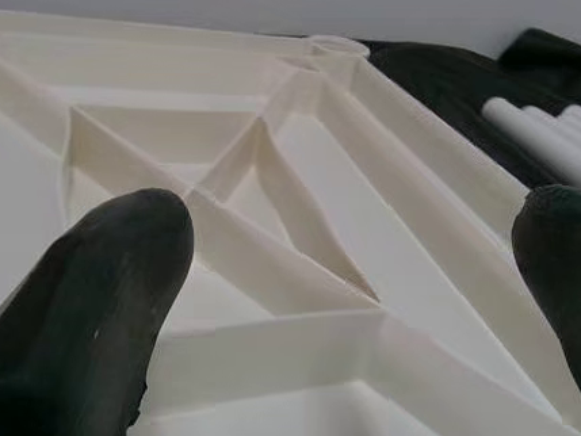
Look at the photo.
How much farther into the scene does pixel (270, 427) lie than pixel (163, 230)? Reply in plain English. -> Relative to pixel (163, 230), pixel (270, 427) is further back by 8.4 cm.
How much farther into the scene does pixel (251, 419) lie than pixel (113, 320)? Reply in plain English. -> Relative to pixel (113, 320), pixel (251, 419) is further back by 10.5 cm.
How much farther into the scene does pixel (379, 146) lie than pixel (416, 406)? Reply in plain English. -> Relative to pixel (416, 406), pixel (379, 146) is further back by 11.7 cm.
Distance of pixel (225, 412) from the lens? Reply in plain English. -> In this image, the depth of pixel (225, 412) is roughly 17.6 cm.
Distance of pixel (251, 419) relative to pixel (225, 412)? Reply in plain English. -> Taking depth into account, pixel (225, 412) and pixel (251, 419) are 0.8 cm apart.
